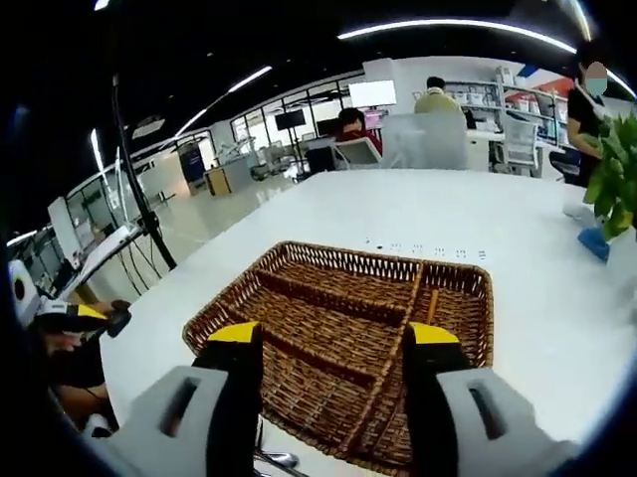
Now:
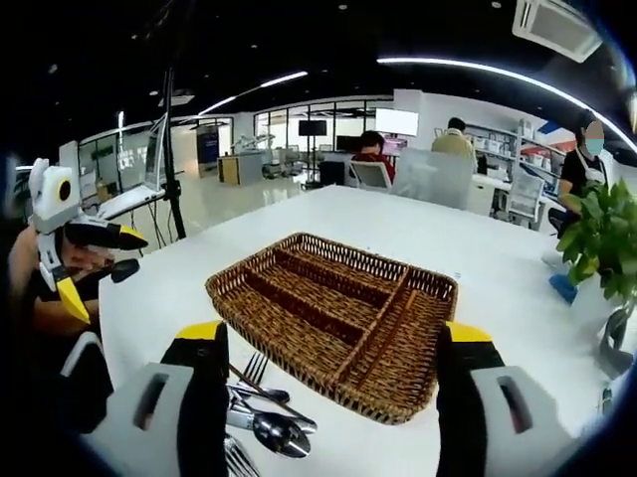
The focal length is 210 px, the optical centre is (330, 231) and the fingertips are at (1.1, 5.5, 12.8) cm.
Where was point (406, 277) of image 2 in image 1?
[422, 276]
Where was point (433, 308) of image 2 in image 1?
[462, 310]
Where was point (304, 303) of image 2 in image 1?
[293, 346]
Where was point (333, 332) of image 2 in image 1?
[338, 374]
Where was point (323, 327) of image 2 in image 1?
[325, 369]
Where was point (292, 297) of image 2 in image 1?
[277, 338]
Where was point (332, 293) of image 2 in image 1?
[332, 316]
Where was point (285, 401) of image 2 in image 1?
[291, 467]
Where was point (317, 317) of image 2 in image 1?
[313, 359]
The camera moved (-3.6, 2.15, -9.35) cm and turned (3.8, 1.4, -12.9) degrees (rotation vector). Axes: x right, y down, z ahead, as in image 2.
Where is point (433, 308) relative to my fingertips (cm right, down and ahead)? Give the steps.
Same point in image 1: (462, 310)
Lens distortion: too large to triangulate
Depth ≈ 31.1 cm
Right of the camera ≈ 17.6 cm
Down from the camera ≈ 13.2 cm
Offset = (right, down, depth) - fingertips = (17.6, 13.2, 31.1) - (1.1, 5.5, 12.8) = (16.5, 7.7, 18.3) cm
Would the fingertips close on that exact spot? no
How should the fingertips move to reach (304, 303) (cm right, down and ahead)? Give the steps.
Same point in image 1: (293, 346)
Lens distortion: too large to triangulate
Depth ≈ 28.3 cm
Right of the camera ≈ -3.7 cm
Down from the camera ≈ 10.2 cm
Offset = (right, down, depth) - fingertips = (-3.7, 10.2, 28.3) - (1.1, 5.5, 12.8) = (-4.8, 4.7, 15.5) cm
Would the fingertips close on that exact spot? no
